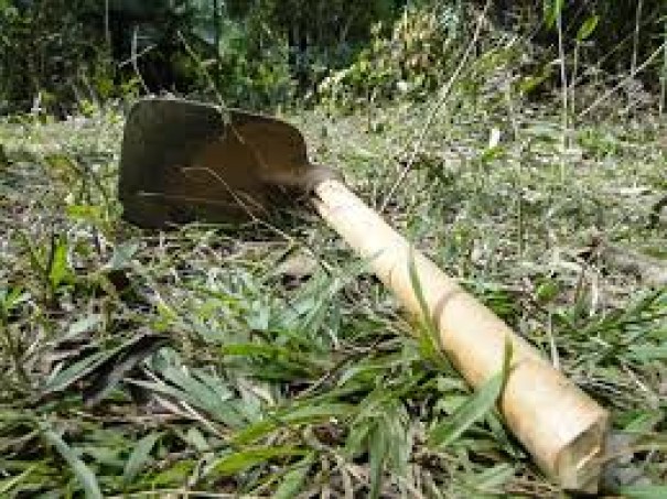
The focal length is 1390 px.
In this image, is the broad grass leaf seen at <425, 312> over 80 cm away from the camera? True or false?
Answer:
true
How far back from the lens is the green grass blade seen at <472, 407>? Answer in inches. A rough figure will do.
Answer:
The camera is 38 in from the green grass blade seen at <472, 407>.
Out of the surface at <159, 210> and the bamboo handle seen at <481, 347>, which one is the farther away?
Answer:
Looks like the surface at <159, 210>.
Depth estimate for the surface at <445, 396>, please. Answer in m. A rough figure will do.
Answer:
Its depth is about 1.04 m.
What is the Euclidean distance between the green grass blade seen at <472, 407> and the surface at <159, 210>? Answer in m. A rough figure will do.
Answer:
Estimated: 0.58 m.
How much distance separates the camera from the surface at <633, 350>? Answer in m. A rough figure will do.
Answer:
Somewhere near 1.10 m.
